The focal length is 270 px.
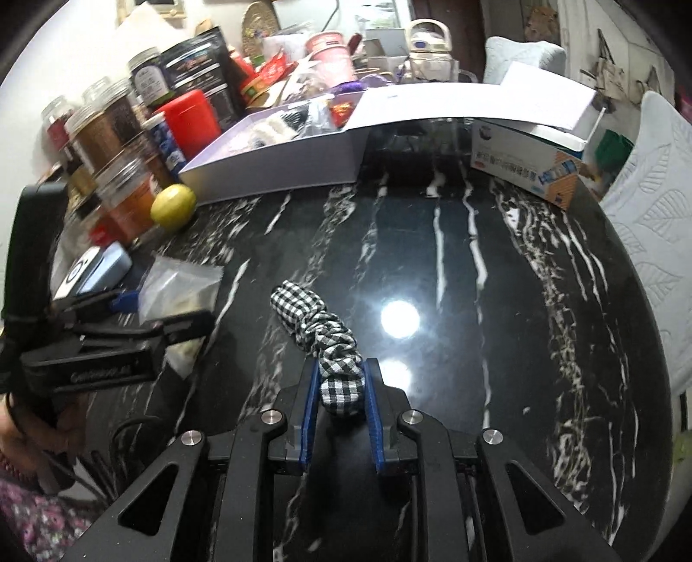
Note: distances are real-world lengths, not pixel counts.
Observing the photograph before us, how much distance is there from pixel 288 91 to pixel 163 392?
52.1 cm

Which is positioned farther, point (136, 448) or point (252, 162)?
point (252, 162)

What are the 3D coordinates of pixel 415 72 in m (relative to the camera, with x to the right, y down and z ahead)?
(0.126, -0.373, 0.317)

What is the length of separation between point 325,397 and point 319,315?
48 mm

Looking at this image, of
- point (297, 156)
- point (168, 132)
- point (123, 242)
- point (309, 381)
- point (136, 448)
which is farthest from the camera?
point (123, 242)

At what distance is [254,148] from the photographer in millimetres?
329

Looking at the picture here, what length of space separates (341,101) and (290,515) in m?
0.497

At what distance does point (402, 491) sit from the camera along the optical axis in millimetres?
99

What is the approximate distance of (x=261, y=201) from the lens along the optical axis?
275 mm

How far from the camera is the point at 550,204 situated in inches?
7.52

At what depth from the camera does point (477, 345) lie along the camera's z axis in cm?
13.5

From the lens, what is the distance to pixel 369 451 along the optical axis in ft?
0.378

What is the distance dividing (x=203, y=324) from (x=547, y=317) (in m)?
0.224

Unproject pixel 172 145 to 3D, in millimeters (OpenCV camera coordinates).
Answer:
(-243, -216, 283)

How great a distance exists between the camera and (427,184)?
23.5 centimetres

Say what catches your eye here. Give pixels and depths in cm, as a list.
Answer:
- bag (177, 288): 16.7 cm
- black-and-white checked scrunchie (316, 329): 13.3 cm

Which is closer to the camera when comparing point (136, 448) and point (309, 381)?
point (309, 381)

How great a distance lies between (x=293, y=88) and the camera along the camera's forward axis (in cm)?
38.3
